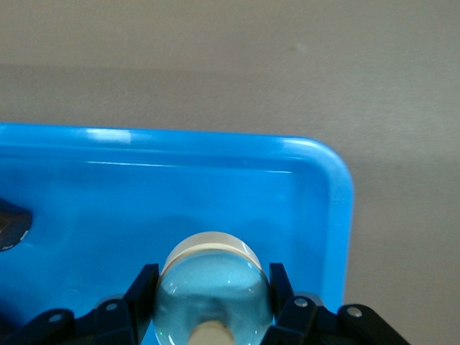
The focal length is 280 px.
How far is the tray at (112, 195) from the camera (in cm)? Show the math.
Real size ≈ 22.5 cm
Edges: (32, 224), (349, 224)
Size in pixels = 349 - 32 = 317 px
Distance from the camera = focal length · real size / size in pixels = 280 · 22.5 / 317 = 19.9 cm
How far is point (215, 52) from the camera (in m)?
0.190
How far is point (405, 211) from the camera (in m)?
0.199
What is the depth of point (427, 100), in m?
0.189
